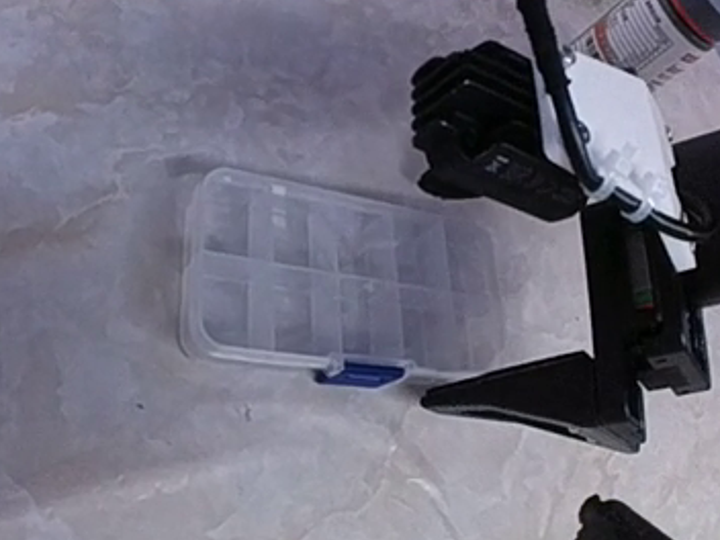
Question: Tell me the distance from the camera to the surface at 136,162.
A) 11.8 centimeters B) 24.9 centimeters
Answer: B

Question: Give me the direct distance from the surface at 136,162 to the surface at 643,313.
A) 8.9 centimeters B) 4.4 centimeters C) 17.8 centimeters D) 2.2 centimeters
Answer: C

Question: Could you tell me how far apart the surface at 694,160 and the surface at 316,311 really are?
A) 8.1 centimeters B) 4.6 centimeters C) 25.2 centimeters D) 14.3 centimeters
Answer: D

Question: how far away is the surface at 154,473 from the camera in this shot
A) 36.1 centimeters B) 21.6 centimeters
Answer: B

